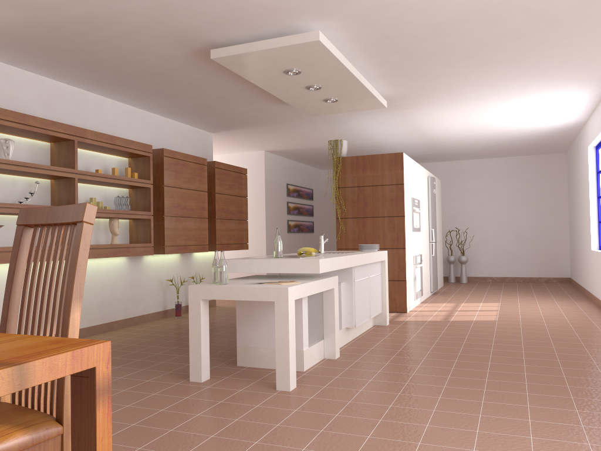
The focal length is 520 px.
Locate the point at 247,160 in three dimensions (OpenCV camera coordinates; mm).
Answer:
(-945, -1165, 9262)

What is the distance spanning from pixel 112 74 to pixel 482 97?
12.9 ft

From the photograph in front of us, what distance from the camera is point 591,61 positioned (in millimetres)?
4724

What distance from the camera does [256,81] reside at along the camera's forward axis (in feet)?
15.3

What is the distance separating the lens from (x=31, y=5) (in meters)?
3.39

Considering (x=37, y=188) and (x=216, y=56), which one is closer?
(x=216, y=56)

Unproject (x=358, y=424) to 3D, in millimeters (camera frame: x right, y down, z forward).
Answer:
(297, 1009, 2644)

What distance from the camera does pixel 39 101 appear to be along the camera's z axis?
4781mm

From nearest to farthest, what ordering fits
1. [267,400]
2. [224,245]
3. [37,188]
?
[267,400]
[37,188]
[224,245]

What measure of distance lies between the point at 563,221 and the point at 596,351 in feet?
21.5

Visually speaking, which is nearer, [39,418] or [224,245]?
[39,418]

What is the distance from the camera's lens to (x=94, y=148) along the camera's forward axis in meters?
5.14

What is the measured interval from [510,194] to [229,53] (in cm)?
800

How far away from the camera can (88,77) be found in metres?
4.88

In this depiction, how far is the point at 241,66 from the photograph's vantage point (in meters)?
4.25

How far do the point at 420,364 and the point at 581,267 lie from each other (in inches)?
225

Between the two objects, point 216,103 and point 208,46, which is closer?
point 208,46

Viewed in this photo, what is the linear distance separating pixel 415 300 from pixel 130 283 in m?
3.69

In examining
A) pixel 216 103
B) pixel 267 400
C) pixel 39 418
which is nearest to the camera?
pixel 39 418

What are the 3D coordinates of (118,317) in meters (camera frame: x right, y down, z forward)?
(-1.98, 1.01, 5.66)

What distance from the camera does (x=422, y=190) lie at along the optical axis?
308 inches

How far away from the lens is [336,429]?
8.45ft

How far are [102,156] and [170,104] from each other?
1.02 meters
